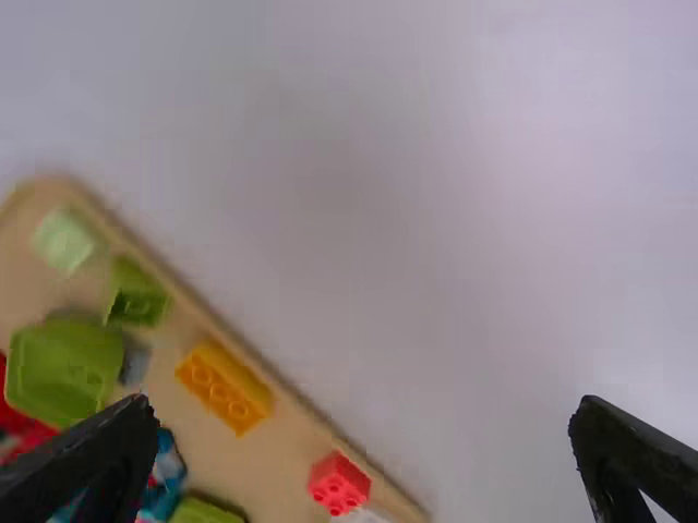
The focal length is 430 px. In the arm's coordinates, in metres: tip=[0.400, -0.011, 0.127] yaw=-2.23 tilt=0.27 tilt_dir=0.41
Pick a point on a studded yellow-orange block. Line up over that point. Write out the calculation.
Studded yellow-orange block: at (226, 387)
Spot straight below the gripper: (424, 241)
Offset right in the image: about -0.117 m
Offset up in the image: about -0.096 m
Image right, in the arm's axes = (cos(yaw), sin(yaw)) = (cos(-2.23), sin(-2.23)) = (-0.612, -0.790)
Image up, in the arm's axes = (-sin(yaw), cos(yaw)) = (0.790, -0.612)
Move = offset right * image right + offset up * image up = -0.117 * (-0.612, -0.790) + (-0.096) * (0.790, -0.612) = (-0.004, 0.151) m
New position = tip + move = (0.400, -0.011) + (-0.004, 0.151) = (0.396, 0.140) m
Distance to move = sqrt((-0.004)^2 + 0.151^2) = 0.151 m
Lined up already (within 0.02 m)? 0.151 >= 0.02, so no
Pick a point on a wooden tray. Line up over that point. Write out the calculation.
Wooden tray: at (279, 459)
Spot straight below the gripper: (424, 241)
Offset right in the image: about -0.098 m
Offset up in the image: about -0.174 m
Image right, in the arm's axes = (cos(yaw), sin(yaw)) = (cos(-2.23), sin(-2.23)) = (-0.612, -0.790)
Image up, in the arm's axes = (-sin(yaw), cos(yaw)) = (0.790, -0.612)
Move = offset right * image right + offset up * image up = -0.098 * (-0.612, -0.790) + (-0.174) * (0.790, -0.612) = (-0.077, 0.184) m
New position = tip + move = (0.400, -0.011) + (-0.077, 0.184) = (0.323, 0.173) m
Distance to move = sqrt((-0.077)^2 + 0.184^2) = 0.199 m
Lined up already (within 0.02 m)? 0.199 >= 0.02, so no
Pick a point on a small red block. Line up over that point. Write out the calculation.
Small red block: at (340, 484)
Spot straight below the gripper: (424, 241)
Offset right in the image: about -0.046 m
Offset up in the image: about -0.166 m
Image right, in the arm's axes = (cos(yaw), sin(yaw)) = (cos(-2.23), sin(-2.23)) = (-0.612, -0.790)
Image up, in the arm's axes = (-sin(yaw), cos(yaw)) = (0.790, -0.612)
Move = offset right * image right + offset up * image up = -0.046 * (-0.612, -0.790) + (-0.166) * (0.790, -0.612) = (-0.103, 0.138) m
New position = tip + move = (0.400, -0.011) + (-0.103, 0.138) = (0.297, 0.127) m
Distance to move = sqrt((-0.103)^2 + 0.138^2) = 0.172 m
Lined up already (within 0.02 m)? 0.172 >= 0.02, so no
